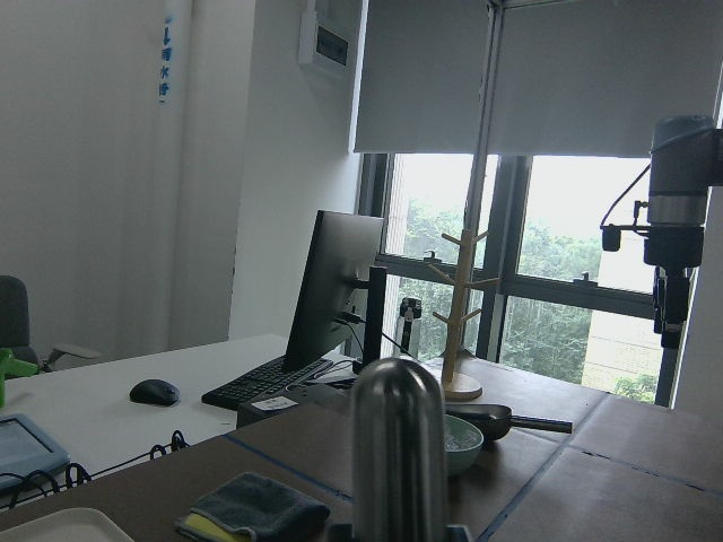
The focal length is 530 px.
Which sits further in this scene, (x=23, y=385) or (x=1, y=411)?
(x=23, y=385)

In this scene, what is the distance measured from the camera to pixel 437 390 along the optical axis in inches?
4.97

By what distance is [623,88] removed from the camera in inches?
87.50

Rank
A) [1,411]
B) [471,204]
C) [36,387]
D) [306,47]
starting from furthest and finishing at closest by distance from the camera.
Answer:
[306,47], [471,204], [36,387], [1,411]

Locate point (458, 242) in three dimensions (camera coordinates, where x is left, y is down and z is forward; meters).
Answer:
(-0.206, -0.069, 1.129)

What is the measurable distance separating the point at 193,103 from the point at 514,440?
7.171 feet

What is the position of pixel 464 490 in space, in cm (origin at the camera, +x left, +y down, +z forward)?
(-13.7, 28.8, 69.8)

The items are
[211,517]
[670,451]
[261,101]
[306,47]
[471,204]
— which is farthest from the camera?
[306,47]

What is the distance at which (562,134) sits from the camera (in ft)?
7.765

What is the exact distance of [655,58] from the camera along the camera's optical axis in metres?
2.149

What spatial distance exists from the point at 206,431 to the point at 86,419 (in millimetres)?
235

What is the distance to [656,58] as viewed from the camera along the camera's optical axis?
2.147 meters

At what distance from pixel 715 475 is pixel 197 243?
220.6cm

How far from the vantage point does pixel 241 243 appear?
2.420 m

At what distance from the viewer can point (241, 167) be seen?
234.7 centimetres

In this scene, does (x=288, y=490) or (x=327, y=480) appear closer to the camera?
(x=288, y=490)

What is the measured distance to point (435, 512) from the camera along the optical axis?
0.379 feet

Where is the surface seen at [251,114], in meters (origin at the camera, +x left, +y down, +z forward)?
(0.496, -0.715, 2.354)

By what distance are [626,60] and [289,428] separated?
2171 millimetres

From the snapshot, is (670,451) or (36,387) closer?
(670,451)

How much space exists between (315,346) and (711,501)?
716 mm

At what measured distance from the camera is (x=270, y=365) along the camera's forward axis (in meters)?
1.443

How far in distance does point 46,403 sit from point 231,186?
1.465m
